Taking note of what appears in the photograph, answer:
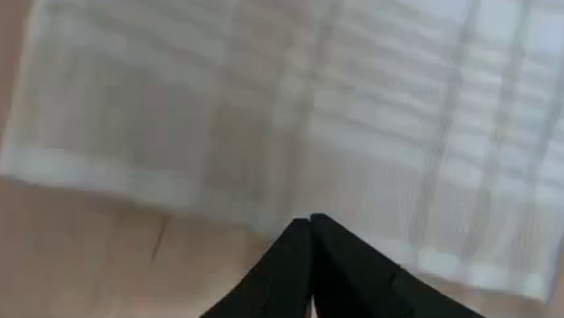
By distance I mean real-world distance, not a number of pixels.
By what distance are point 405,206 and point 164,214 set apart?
0.086 meters

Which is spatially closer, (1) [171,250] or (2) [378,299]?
(2) [378,299]

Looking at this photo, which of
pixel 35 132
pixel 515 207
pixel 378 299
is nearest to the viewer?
pixel 378 299

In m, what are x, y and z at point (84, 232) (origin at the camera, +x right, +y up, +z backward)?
(-0.059, -0.022, -0.123)

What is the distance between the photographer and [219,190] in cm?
13.5

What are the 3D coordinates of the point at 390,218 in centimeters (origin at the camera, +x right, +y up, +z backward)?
(3.9, -2.2, -15.4)

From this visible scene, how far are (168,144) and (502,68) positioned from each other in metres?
0.131

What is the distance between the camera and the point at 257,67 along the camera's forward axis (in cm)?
13.8

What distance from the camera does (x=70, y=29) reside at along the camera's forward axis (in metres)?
0.121

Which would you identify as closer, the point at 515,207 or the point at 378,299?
the point at 378,299

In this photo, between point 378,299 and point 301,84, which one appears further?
point 301,84

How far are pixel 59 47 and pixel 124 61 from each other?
0.018 meters

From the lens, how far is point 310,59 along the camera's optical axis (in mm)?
143

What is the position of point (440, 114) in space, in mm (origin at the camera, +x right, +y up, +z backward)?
(60, 17, -159)

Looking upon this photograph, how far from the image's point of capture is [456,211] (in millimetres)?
162

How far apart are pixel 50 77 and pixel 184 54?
3.9cm

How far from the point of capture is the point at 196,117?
13.2cm

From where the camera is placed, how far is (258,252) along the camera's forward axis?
0.457 feet

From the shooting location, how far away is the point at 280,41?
0.140 metres

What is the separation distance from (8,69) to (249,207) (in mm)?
81

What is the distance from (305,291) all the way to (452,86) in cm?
12.3

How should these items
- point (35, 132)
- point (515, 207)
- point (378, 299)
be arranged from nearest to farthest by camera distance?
point (378, 299) < point (35, 132) < point (515, 207)

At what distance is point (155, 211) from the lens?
0.129 metres
